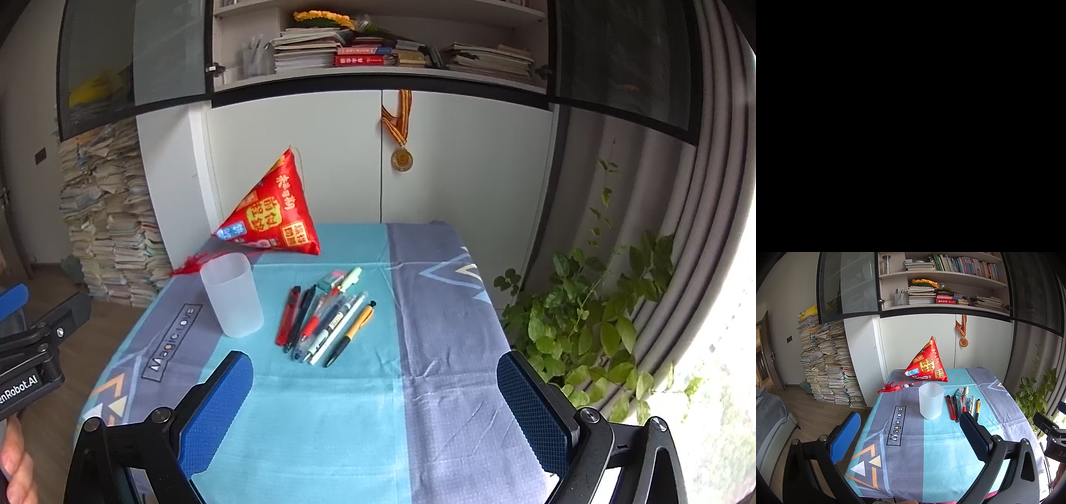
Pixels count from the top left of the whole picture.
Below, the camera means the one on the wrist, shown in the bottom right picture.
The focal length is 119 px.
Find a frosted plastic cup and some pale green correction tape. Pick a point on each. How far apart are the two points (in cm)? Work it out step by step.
Frosted plastic cup: pixel (931, 400), depth ~ 32.1 cm
Pale green correction tape: pixel (966, 390), depth ~ 45.0 cm
Difference across the image ~ 17.2 cm
Depth difference = 45.0 - 32.1 = 12.9 cm
Straight-line distance = sqrt(difference across the image**2 + depth difference**2) = sqrt(17.2**2 + 12.9**2) = 21.5 cm
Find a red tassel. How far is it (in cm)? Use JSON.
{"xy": [890, 387], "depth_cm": 52.1}
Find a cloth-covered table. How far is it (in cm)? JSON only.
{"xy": [915, 455], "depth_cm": 25.3}
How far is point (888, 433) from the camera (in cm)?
31.4
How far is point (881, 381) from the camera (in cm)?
89.3
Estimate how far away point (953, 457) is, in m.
0.23
